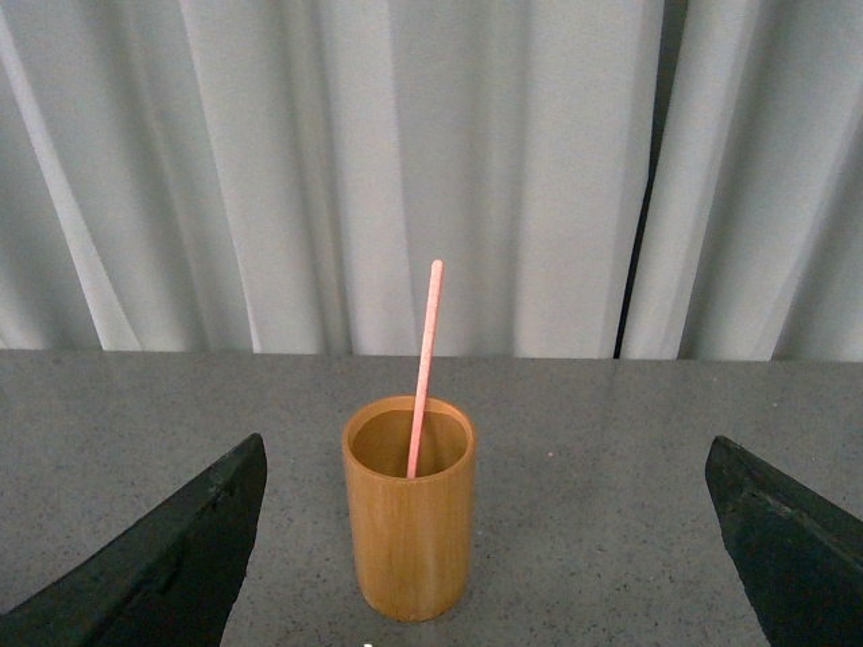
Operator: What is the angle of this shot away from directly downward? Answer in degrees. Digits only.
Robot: 62
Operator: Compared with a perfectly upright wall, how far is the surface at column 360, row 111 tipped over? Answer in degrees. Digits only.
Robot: 5
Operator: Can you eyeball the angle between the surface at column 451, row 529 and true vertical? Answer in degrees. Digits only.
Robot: 2
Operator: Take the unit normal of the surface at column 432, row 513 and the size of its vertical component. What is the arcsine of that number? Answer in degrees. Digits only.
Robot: 0
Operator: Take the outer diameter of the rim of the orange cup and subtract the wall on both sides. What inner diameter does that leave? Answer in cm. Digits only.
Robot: 7
